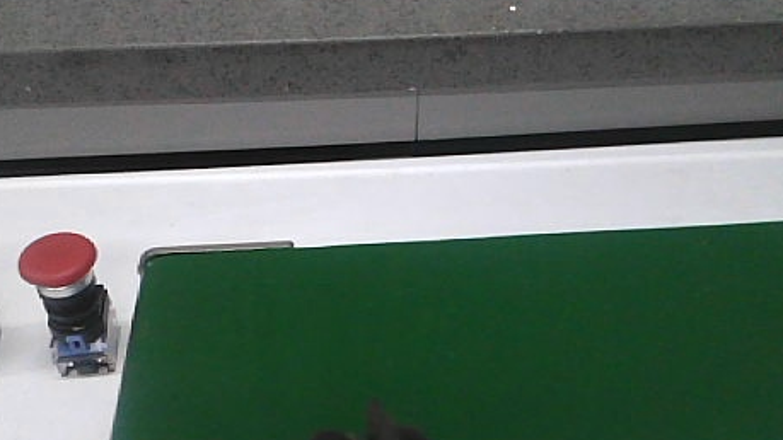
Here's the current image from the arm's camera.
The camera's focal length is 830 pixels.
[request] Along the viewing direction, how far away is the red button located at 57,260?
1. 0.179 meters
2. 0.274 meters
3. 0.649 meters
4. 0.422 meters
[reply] 4
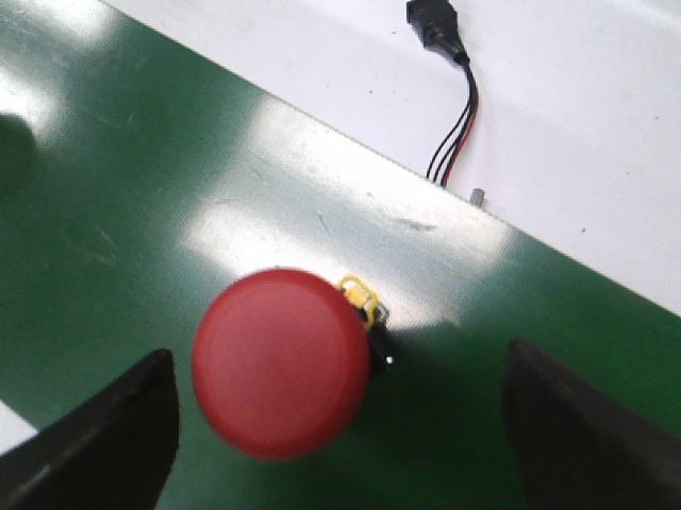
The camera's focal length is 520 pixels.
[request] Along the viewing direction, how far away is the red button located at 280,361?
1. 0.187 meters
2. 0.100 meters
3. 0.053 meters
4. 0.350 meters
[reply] 2
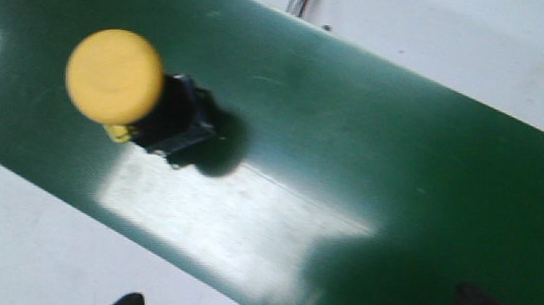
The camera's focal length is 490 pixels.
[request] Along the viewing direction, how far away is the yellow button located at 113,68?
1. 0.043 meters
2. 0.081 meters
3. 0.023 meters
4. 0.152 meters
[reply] 4
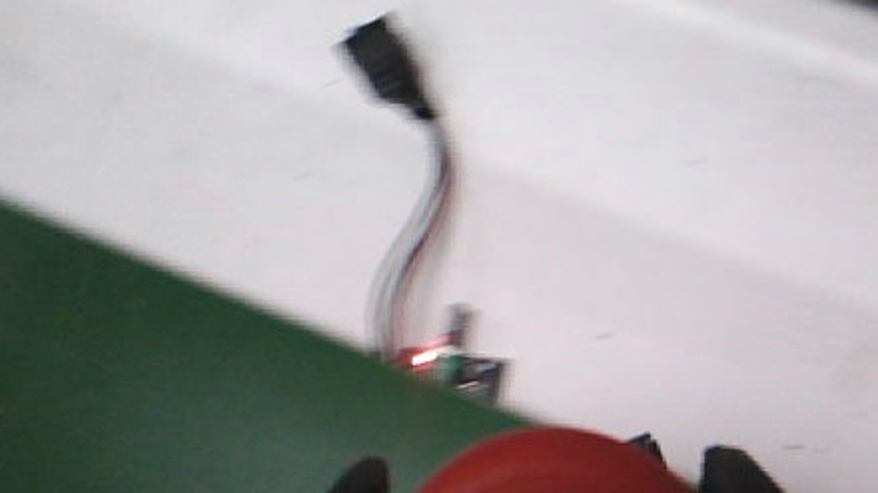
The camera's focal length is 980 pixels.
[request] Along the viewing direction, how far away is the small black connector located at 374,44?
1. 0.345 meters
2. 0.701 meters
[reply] 1
